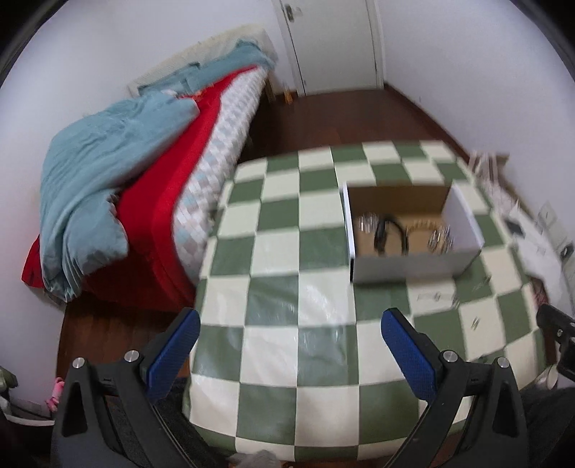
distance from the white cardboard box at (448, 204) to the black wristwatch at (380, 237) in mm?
140mm
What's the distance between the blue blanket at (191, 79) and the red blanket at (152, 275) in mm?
1885mm
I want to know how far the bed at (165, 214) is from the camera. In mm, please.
412mm
